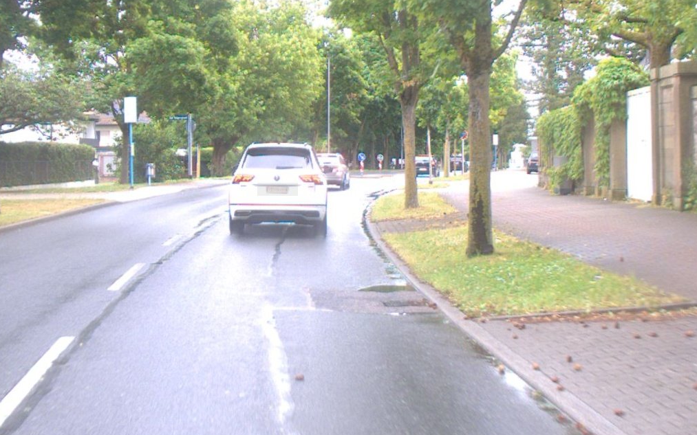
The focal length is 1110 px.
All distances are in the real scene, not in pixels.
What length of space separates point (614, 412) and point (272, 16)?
240ft

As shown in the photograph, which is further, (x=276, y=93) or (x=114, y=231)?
(x=276, y=93)

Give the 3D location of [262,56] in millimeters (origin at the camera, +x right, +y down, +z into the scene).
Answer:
(-5744, -10274, 73936)

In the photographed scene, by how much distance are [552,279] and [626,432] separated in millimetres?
5939

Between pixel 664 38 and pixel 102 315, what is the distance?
2199 centimetres

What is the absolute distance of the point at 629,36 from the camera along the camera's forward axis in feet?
102

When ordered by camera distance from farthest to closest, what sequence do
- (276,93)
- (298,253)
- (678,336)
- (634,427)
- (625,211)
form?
1. (276,93)
2. (625,211)
3. (298,253)
4. (678,336)
5. (634,427)

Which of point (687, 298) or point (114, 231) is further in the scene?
point (114, 231)

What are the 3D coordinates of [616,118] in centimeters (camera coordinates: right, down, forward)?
(573, -204, 2417)

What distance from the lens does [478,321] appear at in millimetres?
10455

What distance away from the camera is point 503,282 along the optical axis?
496 inches

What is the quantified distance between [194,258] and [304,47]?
6183 centimetres

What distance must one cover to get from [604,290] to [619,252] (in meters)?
3.34

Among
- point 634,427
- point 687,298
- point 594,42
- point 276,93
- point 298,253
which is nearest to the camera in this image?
point 634,427

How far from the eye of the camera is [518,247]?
51.7 feet

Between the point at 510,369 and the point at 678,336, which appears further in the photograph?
the point at 678,336

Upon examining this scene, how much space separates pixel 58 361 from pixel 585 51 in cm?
2356

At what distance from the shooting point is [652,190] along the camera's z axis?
22.7m

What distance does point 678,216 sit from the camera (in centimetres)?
1922

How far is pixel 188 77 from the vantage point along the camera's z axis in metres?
51.2

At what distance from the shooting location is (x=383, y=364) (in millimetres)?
8530

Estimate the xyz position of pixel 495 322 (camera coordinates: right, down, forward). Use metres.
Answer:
(1.34, 0.92, 10.39)

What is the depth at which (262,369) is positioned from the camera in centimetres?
816
